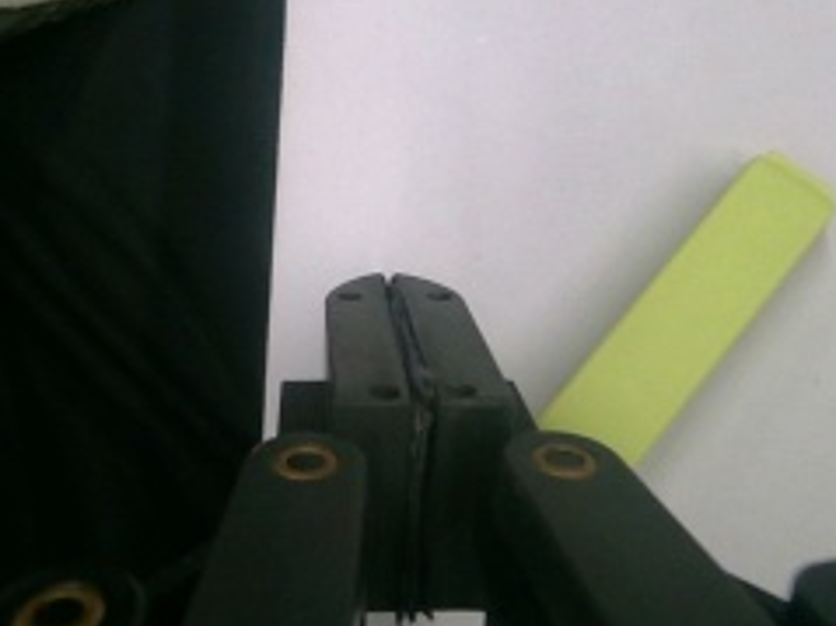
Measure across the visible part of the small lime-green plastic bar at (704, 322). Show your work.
True size ~ 1.3 cm
Edges: (654, 281), (732, 345)
Size in pixels = sqrt((732 - 654)**2 + (345 - 281)**2) = 101 px
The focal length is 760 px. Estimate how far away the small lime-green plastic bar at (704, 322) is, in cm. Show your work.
Distance = focal length * true size / size in pixels = 760 * 1.3 / 101 = 9.8 cm
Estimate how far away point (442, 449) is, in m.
0.075
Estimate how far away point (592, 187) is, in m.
0.119
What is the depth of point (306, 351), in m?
0.107
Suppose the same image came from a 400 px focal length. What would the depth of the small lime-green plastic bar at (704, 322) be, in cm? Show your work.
Distance = focal length * true size / size in pixels = 400 * 1.3 / 101 = 5.1 cm
